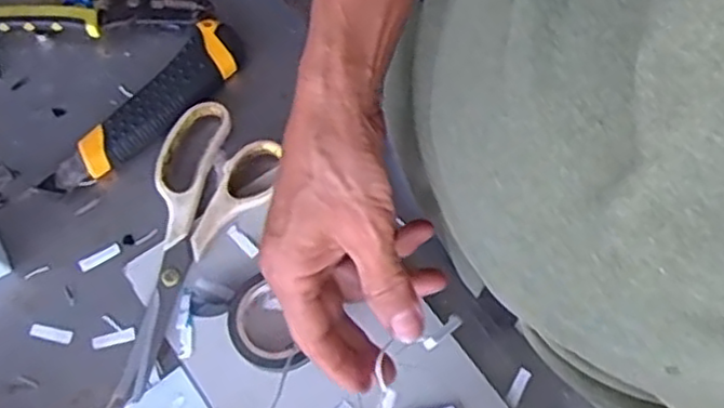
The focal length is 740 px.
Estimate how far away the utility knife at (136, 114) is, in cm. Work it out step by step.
Edge pixels: (57, 193), (227, 25)
Real size across the line of sight ≈ 16.2 cm
Apparent size = √((227 − 57)² + (193 − 25)²) = 239 px
Depth = focal length × real size / apparent size = 740 × 16.2 / 239 = 50.2 cm
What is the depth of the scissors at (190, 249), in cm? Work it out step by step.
Edge pixels: (280, 146), (110, 406)
Real size across the line of sight ≈ 19.7 cm
Apparent size = √((280 − 110)² + (406 − 146)²) = 311 px
Depth = focal length × real size / apparent size = 740 × 19.7 / 311 = 46.9 cm
